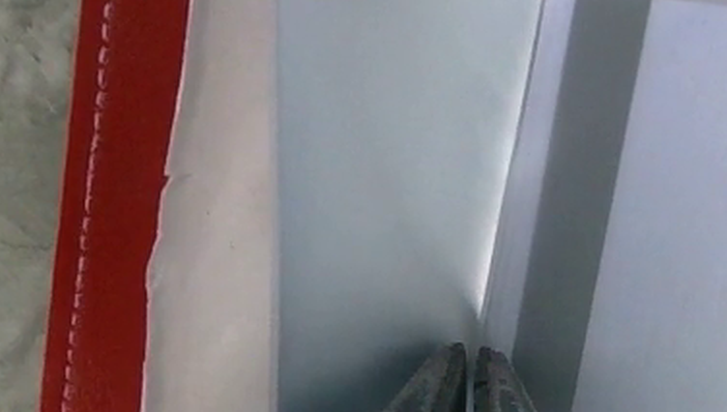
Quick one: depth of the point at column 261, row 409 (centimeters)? 13.9 cm
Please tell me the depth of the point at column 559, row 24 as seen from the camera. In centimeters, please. 13.4 cm
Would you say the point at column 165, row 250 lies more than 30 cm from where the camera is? no
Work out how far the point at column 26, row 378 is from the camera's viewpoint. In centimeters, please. 13.4 cm
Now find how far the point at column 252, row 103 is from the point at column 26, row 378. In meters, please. 0.054 m
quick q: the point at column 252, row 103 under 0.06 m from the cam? no
